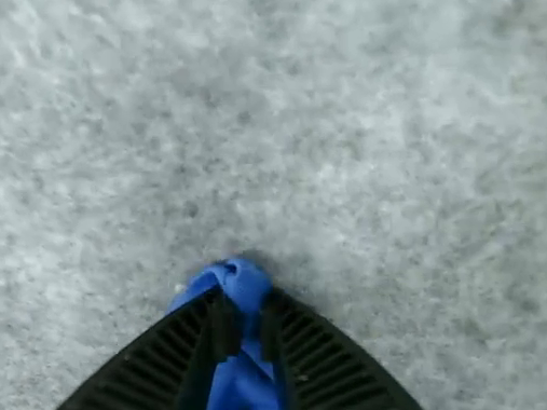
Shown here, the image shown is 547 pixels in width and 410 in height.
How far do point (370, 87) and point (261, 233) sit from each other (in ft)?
0.129

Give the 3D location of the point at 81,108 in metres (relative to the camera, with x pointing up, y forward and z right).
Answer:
(0.019, 0.096, -0.038)

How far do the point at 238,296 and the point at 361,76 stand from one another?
56 millimetres

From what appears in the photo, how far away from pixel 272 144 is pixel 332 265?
0.033 meters

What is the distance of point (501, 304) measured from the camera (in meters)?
0.112

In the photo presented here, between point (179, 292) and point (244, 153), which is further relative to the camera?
point (179, 292)

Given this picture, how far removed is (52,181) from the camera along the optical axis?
107mm

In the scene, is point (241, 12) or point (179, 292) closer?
point (241, 12)

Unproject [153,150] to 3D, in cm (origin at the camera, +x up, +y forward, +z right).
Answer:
(1.1, 10.0, -2.4)

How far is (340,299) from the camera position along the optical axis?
116 millimetres

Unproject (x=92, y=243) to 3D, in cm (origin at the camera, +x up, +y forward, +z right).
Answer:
(-0.9, 11.6, -4.3)

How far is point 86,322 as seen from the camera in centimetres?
13.1

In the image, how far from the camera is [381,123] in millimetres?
92

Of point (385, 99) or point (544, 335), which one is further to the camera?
point (544, 335)

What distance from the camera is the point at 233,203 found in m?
0.105

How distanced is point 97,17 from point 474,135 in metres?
0.070

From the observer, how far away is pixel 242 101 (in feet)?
0.302

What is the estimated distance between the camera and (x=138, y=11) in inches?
3.35

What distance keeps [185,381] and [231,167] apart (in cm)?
4.3

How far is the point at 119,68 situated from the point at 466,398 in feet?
0.385

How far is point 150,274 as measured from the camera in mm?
119
